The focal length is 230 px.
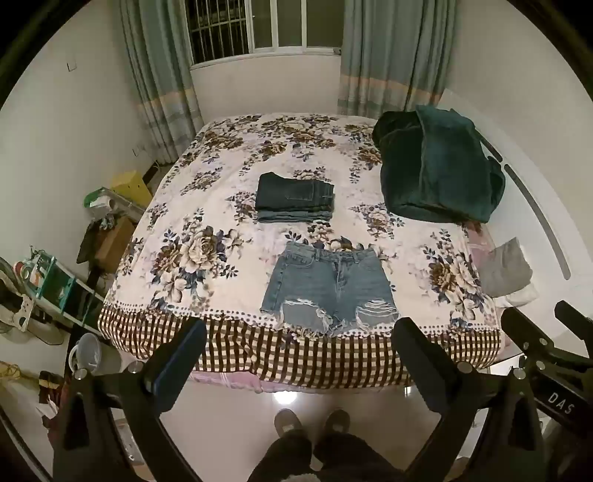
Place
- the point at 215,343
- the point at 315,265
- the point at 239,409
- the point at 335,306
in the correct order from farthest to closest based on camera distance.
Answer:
the point at 239,409 > the point at 315,265 > the point at 335,306 > the point at 215,343

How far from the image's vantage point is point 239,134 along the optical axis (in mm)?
1403

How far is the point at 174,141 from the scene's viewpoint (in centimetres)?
187.0

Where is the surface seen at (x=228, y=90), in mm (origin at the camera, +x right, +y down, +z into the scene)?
(-629, -1442, 1596)

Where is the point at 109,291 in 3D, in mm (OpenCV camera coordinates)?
(-896, 188, 788)

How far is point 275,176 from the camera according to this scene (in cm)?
102.1

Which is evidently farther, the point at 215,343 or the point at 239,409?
the point at 239,409

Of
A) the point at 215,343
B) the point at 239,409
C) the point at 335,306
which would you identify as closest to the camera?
the point at 215,343

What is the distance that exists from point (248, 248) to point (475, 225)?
119.5cm

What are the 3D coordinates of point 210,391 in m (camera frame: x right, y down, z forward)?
(-0.464, 0.741, 0.970)

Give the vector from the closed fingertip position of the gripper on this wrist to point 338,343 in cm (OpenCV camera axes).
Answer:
(12.9, 25.9, 54.4)

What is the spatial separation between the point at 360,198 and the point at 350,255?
33.8 centimetres

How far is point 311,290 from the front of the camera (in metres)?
0.78

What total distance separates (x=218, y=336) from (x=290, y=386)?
28.6 cm

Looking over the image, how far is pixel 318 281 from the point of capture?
799mm

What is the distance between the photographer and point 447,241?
2.959ft

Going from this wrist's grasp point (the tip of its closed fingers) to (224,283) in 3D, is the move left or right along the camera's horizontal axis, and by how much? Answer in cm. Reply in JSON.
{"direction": "left", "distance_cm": 26.8}

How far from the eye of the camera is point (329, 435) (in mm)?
765

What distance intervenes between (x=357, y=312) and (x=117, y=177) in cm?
218.9

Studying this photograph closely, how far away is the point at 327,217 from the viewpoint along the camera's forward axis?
96.5 centimetres

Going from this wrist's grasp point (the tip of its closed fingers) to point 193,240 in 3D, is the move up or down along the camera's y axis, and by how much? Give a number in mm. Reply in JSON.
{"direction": "up", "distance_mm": 80}

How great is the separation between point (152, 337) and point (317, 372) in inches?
23.57

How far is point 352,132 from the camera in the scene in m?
1.37

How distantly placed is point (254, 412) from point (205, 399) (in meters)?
0.27

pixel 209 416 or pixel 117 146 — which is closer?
pixel 209 416

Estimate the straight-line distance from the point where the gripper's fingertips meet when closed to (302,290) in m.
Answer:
0.65
